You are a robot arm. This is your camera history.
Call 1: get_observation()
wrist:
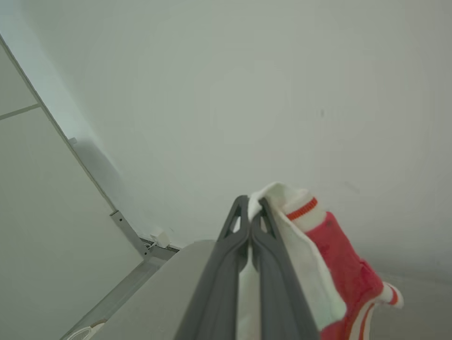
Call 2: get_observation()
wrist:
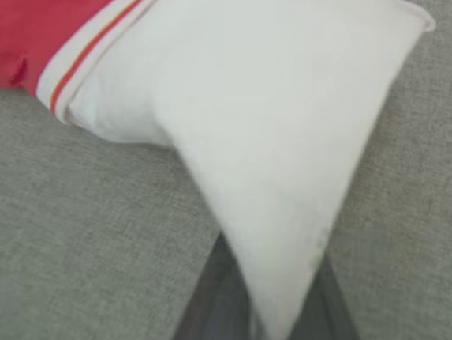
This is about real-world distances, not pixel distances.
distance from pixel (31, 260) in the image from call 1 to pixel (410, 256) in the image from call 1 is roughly 112.1 cm
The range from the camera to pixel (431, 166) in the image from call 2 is 13.2 cm.
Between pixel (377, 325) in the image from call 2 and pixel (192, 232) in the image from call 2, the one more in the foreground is pixel (377, 325) in the image from call 2.
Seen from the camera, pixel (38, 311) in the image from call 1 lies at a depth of 85.8 cm.
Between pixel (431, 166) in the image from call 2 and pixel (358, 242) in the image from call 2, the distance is 3.9 cm.
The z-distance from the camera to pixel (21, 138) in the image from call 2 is 17.1 cm.
